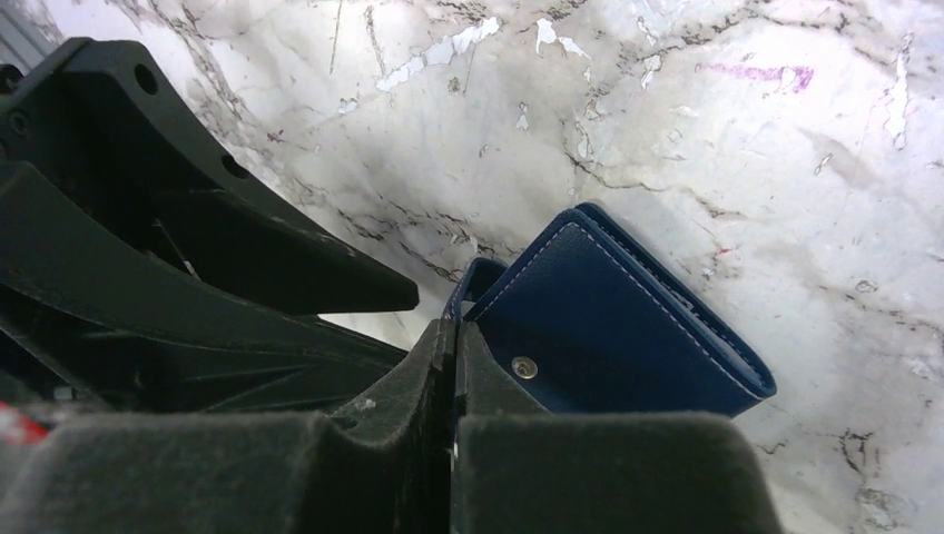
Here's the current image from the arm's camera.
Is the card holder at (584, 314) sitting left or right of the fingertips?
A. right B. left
A. right

